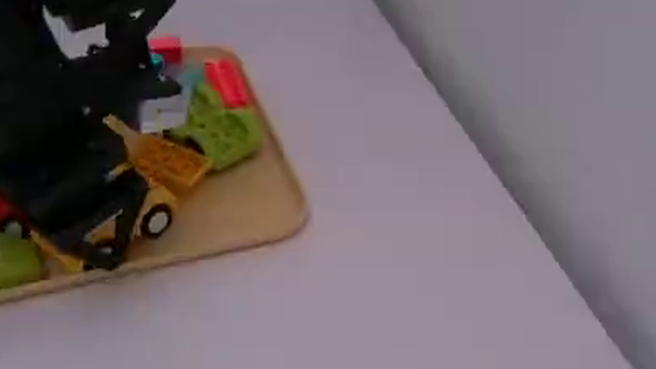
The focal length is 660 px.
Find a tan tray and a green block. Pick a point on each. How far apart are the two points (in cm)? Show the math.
Tan tray: pixel (249, 205), depth ~ 51.8 cm
Green block: pixel (7, 260), depth ~ 43.5 cm
Difference in the image plane ~ 15.7 cm
Depth difference = 51.8 - 43.5 = 8.3 cm
Total distance = sqrt(difference in the image plane**2 + depth difference**2) = sqrt(15.7**2 + 8.3**2) = 17.8 cm
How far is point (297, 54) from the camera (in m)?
0.671
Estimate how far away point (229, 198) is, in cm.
52.1
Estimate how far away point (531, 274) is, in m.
0.494
